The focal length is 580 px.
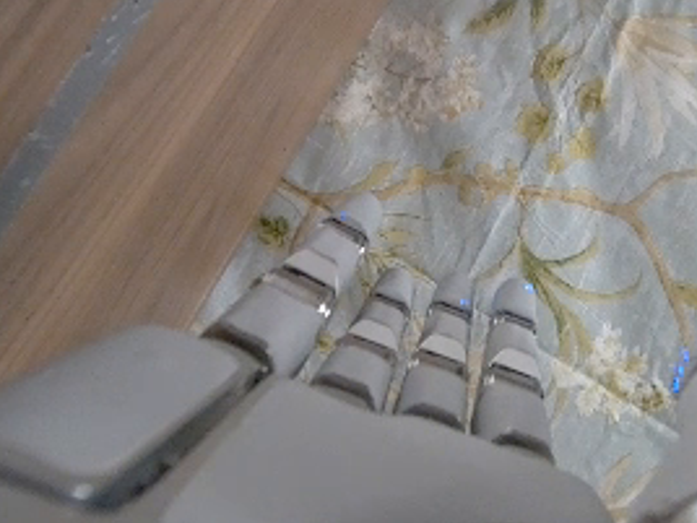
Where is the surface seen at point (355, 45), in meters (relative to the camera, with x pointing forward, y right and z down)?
(0.500, 0.011, -0.167)

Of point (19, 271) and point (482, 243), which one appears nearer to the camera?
point (19, 271)

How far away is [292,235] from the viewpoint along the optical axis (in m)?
0.507

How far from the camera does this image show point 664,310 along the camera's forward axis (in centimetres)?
44.0

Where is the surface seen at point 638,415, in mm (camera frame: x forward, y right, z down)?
(445, 245, 120)

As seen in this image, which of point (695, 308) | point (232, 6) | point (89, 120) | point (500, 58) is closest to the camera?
point (89, 120)

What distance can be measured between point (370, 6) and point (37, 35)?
1.024 ft

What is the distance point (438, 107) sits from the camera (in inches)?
19.38

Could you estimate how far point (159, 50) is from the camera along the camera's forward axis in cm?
28.8

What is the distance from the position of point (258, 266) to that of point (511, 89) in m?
0.253

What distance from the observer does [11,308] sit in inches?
11.52

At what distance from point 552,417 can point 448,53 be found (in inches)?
11.84

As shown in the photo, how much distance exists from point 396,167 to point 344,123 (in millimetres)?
58

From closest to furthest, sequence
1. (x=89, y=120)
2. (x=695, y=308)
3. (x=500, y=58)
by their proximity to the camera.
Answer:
1. (x=89, y=120)
2. (x=695, y=308)
3. (x=500, y=58)

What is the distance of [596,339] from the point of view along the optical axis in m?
0.452

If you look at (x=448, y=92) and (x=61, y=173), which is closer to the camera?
(x=61, y=173)

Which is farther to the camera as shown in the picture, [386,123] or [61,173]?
[386,123]

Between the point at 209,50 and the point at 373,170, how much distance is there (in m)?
0.202

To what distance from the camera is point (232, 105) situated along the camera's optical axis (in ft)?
1.221

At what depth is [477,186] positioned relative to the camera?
0.476 m

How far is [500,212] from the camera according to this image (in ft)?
1.539

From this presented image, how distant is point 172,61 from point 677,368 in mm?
416

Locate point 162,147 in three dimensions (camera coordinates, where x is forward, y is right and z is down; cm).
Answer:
(33.1, -9.1, -5.4)
